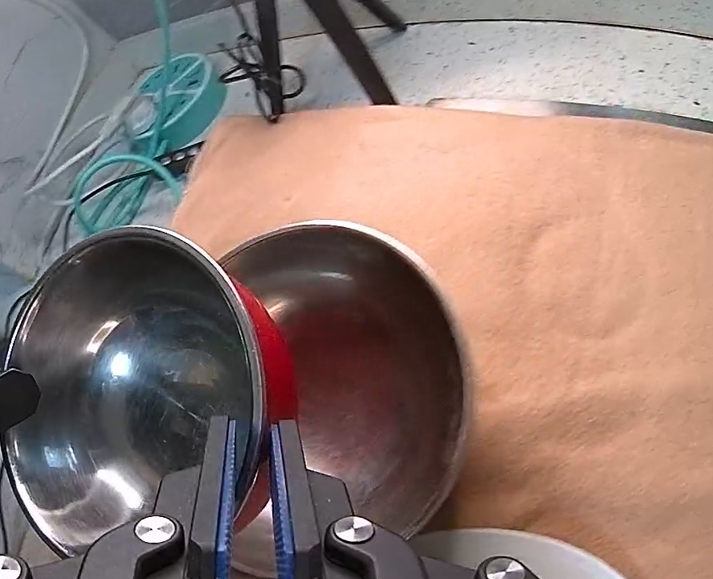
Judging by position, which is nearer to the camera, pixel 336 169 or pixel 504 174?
pixel 504 174

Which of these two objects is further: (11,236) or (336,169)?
(11,236)

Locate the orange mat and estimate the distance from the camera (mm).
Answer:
[646, 312], 212 mm

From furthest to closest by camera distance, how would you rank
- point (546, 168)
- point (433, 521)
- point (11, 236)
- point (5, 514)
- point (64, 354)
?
point (11, 236) → point (5, 514) → point (546, 168) → point (433, 521) → point (64, 354)

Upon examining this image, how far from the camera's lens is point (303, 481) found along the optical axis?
9.1cm

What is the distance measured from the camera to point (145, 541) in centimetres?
6.7

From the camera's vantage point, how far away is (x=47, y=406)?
155 mm

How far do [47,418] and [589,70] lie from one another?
39.6 cm

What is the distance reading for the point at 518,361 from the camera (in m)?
0.23

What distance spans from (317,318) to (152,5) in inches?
17.58

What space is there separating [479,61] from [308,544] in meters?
0.37

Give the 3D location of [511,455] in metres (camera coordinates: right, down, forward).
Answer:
(0.073, 0.072, 0.209)

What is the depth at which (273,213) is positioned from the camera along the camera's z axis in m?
0.31

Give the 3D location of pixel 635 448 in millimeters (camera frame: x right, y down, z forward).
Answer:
(129, 67, 190)

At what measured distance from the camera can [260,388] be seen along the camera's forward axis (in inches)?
4.42

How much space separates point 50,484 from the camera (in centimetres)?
14.2

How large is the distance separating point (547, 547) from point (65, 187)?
53.6cm

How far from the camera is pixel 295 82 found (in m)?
0.36
